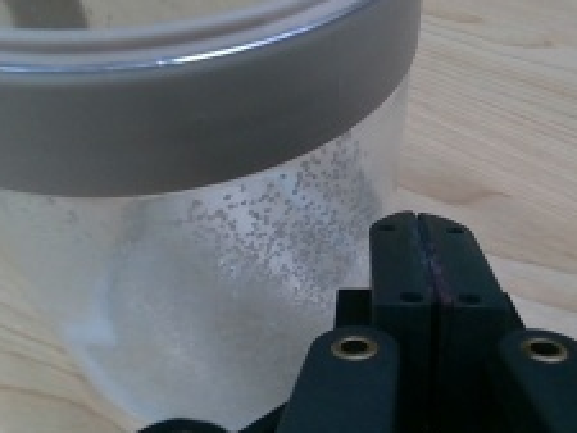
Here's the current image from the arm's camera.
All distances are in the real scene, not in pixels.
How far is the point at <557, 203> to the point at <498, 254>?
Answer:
3.0 cm.
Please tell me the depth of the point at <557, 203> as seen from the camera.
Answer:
16.3 cm.
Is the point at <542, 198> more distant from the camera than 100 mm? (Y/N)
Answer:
Y.
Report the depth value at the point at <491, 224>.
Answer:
16.0 cm.
